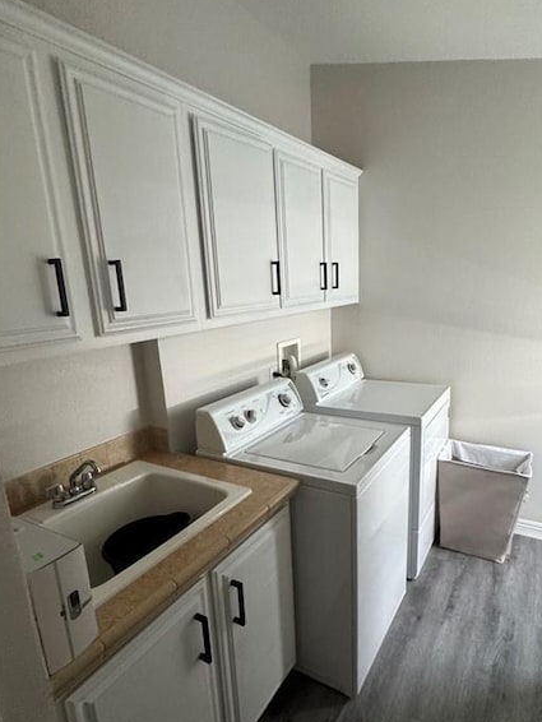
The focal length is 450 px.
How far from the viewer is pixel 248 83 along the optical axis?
84.2 inches

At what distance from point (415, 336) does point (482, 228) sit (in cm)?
67

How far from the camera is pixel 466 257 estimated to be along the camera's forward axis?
2520 mm

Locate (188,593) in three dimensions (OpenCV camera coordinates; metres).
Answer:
(-0.21, 0.60, 1.12)

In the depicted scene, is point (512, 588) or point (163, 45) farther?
point (512, 588)

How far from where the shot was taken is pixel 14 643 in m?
0.65

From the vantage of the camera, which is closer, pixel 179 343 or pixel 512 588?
pixel 179 343

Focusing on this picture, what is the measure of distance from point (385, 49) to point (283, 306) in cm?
140

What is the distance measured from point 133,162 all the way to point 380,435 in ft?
4.45

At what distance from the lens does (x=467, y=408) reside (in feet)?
8.71

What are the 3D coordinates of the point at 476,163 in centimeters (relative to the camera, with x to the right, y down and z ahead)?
(108, -102, 243)

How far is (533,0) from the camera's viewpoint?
175 cm

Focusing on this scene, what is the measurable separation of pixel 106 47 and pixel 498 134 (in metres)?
1.97

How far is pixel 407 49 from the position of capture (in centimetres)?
227

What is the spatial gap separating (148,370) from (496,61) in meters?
2.23

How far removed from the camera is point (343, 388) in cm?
258

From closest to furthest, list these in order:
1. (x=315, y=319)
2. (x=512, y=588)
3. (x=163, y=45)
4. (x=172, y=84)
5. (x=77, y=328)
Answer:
(x=77, y=328)
(x=172, y=84)
(x=163, y=45)
(x=512, y=588)
(x=315, y=319)

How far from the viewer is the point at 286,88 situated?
2428mm

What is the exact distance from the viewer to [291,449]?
1.79m

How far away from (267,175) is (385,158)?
1.05m

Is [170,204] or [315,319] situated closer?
[170,204]

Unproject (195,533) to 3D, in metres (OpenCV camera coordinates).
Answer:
(-0.21, 0.49, 1.23)

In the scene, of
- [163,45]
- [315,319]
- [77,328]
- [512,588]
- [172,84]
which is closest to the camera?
[77,328]
